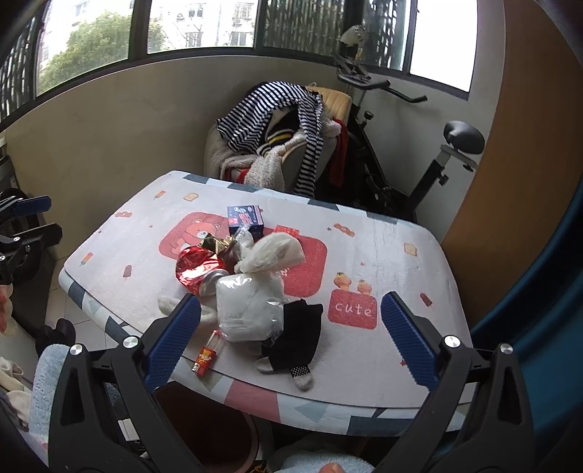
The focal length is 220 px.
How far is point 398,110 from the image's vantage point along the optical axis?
1098 millimetres

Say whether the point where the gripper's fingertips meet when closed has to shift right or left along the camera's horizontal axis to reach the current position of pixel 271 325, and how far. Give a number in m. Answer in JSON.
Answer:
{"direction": "left", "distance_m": 0.029}

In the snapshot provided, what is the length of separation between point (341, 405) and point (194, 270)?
1.113 feet

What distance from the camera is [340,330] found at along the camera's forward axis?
354 mm

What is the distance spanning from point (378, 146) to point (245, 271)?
4.293 feet

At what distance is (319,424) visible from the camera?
0.754ft

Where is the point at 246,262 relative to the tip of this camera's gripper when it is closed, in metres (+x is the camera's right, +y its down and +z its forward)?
(-0.070, 0.007, 0.207)

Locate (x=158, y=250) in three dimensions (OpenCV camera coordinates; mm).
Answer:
(-309, 40, 455)

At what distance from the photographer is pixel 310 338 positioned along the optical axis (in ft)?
1.032

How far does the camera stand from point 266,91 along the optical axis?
2.894 ft

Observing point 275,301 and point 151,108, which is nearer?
point 275,301

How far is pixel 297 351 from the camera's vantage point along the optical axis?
0.988 ft

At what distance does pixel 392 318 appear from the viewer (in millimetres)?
98

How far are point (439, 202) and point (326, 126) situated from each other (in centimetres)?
75.8

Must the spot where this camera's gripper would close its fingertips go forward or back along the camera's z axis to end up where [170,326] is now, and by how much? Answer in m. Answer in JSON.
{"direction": "back", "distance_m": 0.049}

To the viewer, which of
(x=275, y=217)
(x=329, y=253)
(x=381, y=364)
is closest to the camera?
(x=381, y=364)

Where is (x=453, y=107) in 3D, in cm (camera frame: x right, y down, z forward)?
(83.8, -65.5, 79.9)

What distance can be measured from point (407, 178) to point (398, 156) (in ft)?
0.468

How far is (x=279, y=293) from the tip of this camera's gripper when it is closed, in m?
0.200

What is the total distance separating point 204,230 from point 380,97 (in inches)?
52.14

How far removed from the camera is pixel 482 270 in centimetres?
47.0

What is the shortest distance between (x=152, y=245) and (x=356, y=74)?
3.903 feet

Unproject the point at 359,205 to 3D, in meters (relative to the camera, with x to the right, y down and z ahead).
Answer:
(0.368, -0.153, 1.179)

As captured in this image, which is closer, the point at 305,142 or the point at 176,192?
the point at 176,192

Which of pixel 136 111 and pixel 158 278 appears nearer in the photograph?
pixel 158 278

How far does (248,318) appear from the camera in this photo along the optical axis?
0.969ft

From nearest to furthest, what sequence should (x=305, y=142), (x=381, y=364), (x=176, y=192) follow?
1. (x=381, y=364)
2. (x=176, y=192)
3. (x=305, y=142)
